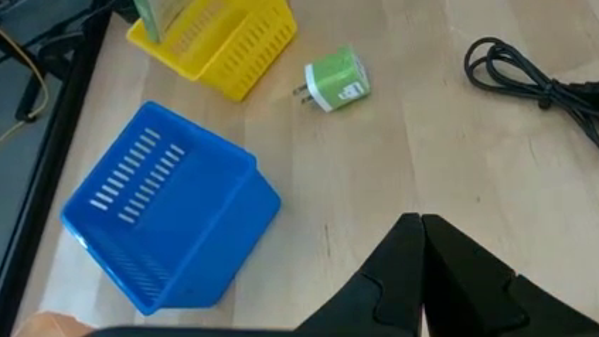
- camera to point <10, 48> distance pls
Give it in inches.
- 111.9 in
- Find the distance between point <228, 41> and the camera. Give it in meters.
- 0.382 m
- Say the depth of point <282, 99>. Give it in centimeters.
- 39.7 cm
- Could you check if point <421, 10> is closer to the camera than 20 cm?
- No
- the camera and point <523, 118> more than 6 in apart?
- Yes
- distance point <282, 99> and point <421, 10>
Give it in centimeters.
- 13.7 cm
